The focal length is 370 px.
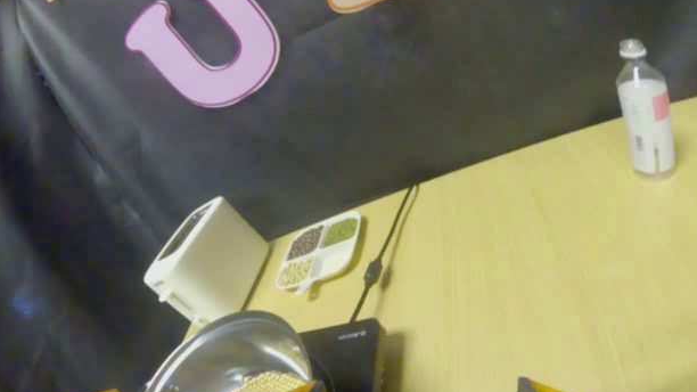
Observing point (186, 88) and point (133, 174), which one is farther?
point (133, 174)

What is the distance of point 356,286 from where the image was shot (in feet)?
1.59

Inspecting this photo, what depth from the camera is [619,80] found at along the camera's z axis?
0.32 m

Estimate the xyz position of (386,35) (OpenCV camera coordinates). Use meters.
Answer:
(0.045, -0.272, 0.497)

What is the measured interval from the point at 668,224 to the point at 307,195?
0.61m

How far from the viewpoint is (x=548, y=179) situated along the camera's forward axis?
46.3 centimetres

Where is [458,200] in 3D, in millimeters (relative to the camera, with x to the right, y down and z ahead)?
(168, 5, 543)

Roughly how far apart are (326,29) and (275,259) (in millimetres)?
477

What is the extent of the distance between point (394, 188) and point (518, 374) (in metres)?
0.46

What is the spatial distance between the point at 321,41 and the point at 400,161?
267 millimetres

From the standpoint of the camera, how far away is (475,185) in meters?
0.55

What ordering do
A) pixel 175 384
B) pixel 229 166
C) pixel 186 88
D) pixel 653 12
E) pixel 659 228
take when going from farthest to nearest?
pixel 229 166
pixel 186 88
pixel 653 12
pixel 175 384
pixel 659 228

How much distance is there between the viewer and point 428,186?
627 millimetres

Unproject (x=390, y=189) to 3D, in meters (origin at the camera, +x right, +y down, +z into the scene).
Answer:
(0.076, -0.013, 0.670)

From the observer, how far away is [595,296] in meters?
0.27

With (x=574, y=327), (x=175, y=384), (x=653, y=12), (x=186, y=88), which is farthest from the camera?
(x=186, y=88)

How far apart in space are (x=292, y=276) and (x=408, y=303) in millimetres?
234

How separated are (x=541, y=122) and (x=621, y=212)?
0.823 ft

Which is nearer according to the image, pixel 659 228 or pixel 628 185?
pixel 659 228

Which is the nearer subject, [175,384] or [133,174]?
[175,384]

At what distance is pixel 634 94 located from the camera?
1.006 feet

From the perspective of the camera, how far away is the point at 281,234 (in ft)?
2.61

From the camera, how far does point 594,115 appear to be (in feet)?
1.63
